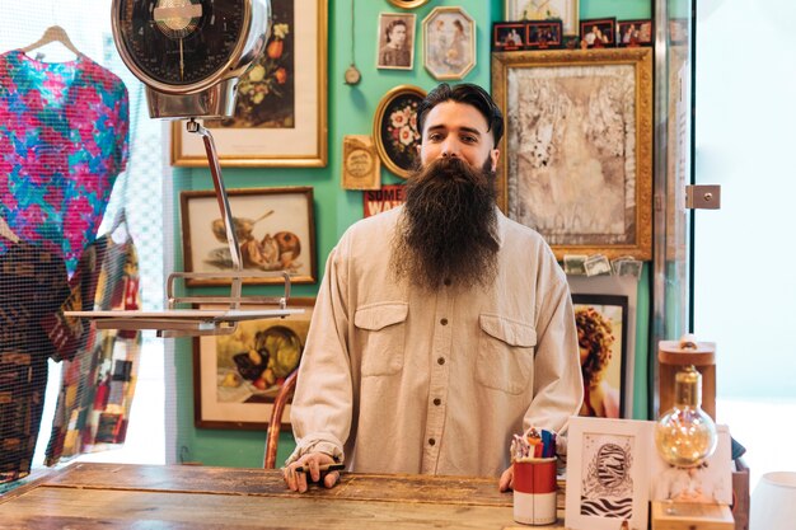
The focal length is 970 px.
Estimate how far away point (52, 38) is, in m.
3.05
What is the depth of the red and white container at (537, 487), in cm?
169.9
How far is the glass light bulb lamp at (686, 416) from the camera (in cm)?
145.5
